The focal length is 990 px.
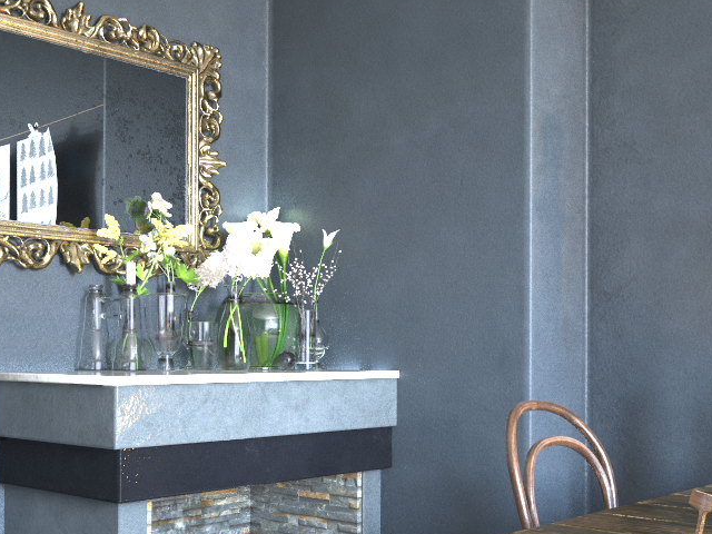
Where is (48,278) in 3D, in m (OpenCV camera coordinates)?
(-0.87, 0.04, 2.89)

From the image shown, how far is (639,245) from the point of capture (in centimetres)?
282

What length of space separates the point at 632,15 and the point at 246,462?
66.6 inches

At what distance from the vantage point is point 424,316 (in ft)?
9.77

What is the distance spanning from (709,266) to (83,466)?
5.67 ft

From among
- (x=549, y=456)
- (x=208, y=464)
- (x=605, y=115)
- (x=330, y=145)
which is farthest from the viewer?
(x=330, y=145)

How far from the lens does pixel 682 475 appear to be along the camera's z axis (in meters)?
2.67

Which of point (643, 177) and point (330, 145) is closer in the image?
point (643, 177)

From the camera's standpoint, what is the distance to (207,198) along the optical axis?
326 cm

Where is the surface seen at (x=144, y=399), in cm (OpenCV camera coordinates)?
(-50, 32, 238)

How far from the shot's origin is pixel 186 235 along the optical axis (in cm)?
308

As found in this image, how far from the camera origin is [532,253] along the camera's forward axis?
2731 mm

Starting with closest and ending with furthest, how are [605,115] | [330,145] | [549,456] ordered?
[549,456]
[605,115]
[330,145]

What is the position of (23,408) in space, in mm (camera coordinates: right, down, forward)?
(-860, 371, 2616)

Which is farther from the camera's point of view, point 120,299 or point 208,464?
point 120,299

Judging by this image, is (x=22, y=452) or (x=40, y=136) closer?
(x=22, y=452)

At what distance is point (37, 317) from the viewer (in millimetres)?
2861

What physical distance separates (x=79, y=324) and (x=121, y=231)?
31cm

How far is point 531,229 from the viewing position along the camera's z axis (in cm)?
274

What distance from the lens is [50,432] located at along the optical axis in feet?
8.27

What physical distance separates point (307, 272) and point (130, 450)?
1.13 metres

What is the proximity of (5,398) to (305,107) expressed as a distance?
137cm

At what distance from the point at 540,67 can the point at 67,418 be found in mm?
1581
